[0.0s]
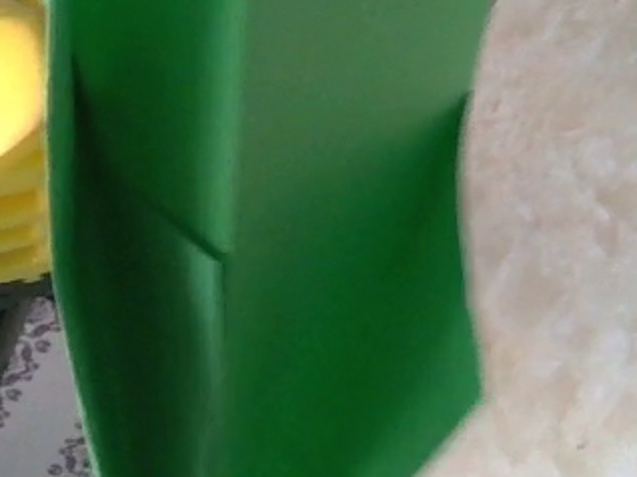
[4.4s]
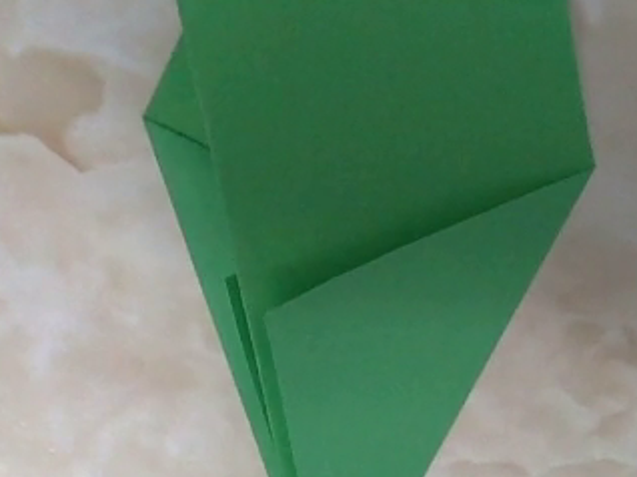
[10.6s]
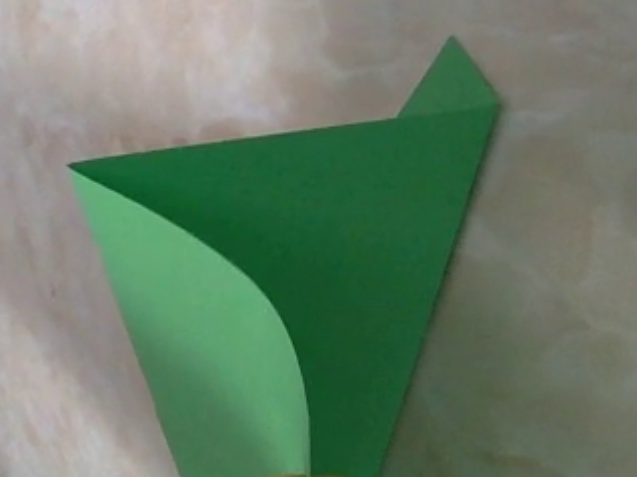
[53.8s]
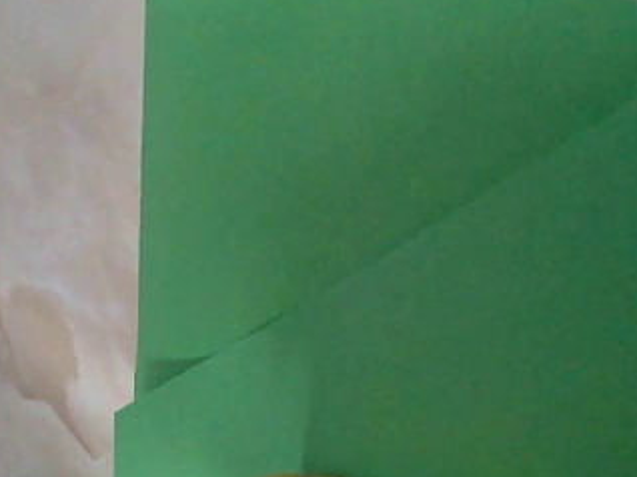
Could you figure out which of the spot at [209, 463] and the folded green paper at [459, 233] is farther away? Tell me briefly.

The spot at [209, 463].

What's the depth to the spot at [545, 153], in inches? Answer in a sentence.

That's 2.4 in.

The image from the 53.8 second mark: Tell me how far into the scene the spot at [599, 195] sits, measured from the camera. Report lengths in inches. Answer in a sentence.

It's 2.3 in away.

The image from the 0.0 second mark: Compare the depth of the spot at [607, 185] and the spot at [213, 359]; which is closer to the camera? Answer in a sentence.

The spot at [213, 359] is closer.

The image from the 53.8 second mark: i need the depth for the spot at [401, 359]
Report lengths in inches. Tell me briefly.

Looks like 3.0 in.

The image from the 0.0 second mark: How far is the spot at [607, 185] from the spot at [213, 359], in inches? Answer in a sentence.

I get 16.5 in.

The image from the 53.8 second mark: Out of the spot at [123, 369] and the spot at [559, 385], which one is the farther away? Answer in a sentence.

The spot at [123, 369] is further.

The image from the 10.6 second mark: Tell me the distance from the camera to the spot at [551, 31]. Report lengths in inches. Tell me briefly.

Somewhere near 5.0 in.

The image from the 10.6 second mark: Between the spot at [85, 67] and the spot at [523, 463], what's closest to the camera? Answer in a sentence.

Pretty sure it's the spot at [523, 463].

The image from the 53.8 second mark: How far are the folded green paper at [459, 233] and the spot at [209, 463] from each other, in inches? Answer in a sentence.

They're about 2.1 in apart.

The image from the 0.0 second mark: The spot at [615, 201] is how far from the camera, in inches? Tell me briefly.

Around 17.6 in.

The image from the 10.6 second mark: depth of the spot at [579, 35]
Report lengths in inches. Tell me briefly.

Around 4.8 in.

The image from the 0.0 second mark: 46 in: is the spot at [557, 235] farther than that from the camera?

no

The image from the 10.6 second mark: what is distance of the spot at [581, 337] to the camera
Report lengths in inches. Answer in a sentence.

The depth is 5.3 in.

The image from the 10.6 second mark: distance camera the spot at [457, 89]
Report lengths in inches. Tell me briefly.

5.6 in from the camera.

